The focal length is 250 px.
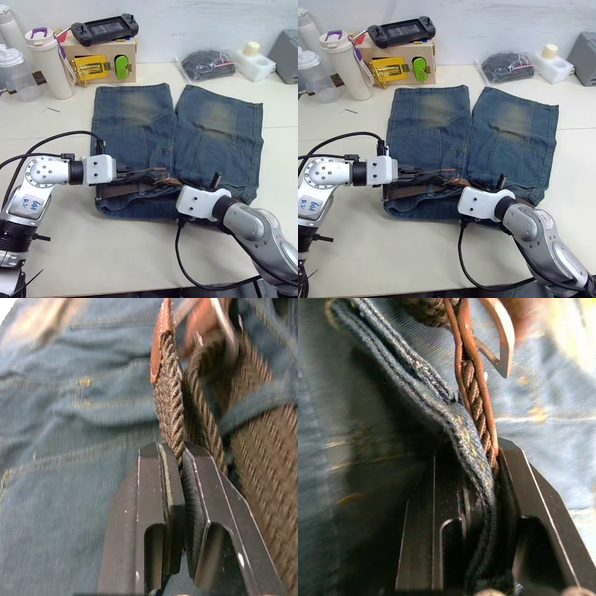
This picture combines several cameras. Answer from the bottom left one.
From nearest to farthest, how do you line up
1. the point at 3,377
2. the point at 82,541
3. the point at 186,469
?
1. the point at 186,469
2. the point at 82,541
3. the point at 3,377

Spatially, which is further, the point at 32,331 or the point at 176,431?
the point at 32,331

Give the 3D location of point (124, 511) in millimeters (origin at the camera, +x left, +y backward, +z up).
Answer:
(6, -62, -16)

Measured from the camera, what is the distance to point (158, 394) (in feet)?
0.36

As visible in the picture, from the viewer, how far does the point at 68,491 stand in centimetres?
17.7

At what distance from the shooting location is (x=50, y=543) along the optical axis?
0.17 m

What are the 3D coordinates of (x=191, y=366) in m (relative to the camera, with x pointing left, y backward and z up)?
(-0.018, -0.108, 0.035)

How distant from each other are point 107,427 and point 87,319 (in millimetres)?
171

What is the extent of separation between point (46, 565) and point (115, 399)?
0.407ft

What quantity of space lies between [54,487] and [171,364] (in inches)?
5.29

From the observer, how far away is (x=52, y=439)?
0.21 metres

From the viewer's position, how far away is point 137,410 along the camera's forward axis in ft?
0.55

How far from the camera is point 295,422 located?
0.296ft

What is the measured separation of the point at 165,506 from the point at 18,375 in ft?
0.86

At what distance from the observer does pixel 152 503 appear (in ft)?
0.20

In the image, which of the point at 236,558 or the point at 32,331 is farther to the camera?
the point at 32,331

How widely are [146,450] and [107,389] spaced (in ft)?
0.43

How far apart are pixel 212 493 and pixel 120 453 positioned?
0.11 metres

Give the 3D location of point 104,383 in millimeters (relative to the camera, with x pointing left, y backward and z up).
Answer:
(37, -204, 53)

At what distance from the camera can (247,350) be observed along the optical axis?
0.381ft

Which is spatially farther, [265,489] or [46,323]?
[46,323]

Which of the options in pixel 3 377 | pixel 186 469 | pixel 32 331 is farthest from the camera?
pixel 32 331

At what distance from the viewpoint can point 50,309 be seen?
347mm
